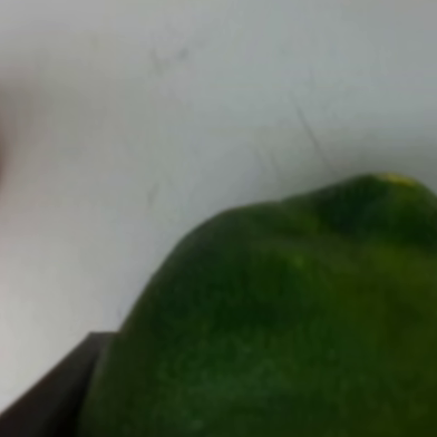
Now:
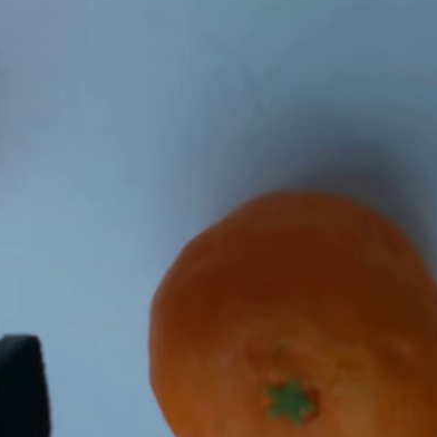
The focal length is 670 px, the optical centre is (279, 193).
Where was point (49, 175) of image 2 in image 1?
out of view
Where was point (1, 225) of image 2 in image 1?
out of view
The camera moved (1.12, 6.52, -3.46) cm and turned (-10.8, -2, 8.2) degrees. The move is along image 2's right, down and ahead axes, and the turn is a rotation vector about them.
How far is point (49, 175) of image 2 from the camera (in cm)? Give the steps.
Same point in image 1: out of view, so can't triangulate
Depth by eye ≈ 17.9 cm
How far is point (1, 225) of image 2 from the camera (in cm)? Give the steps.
Same point in image 1: out of view, so can't triangulate
Depth by eye ≈ 18.4 cm
